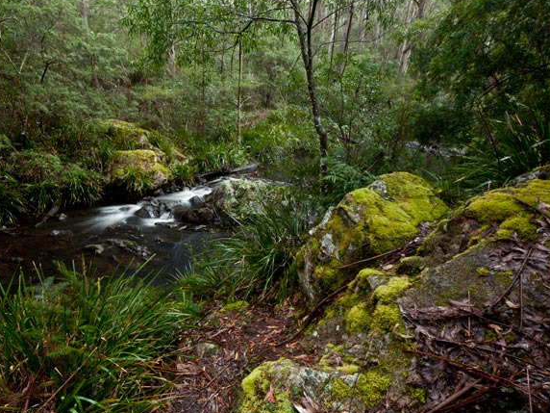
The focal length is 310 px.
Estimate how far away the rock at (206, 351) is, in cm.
271.8
